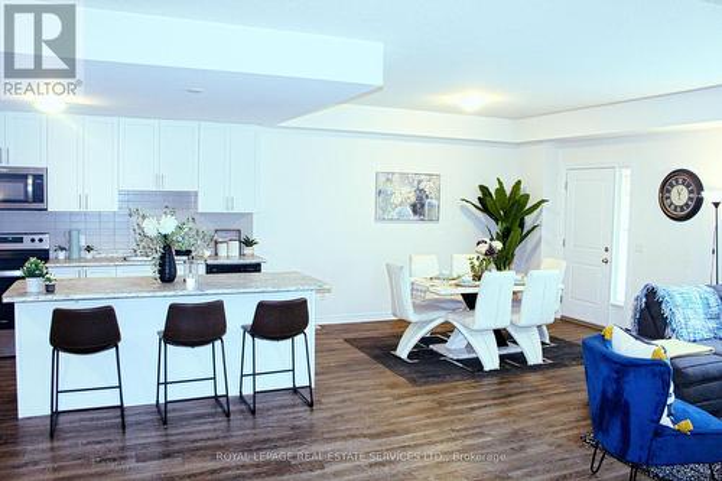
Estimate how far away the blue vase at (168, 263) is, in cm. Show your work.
Opposite edges: (167, 244), (167, 283)
Actual size ~ 31.7 cm
Size in the image = 283 - 244 = 39 px
Focal length ~ 590 px
Depth = focal length * actual size / size in the image = 590 * 31.7 / 39 = 479.6 cm
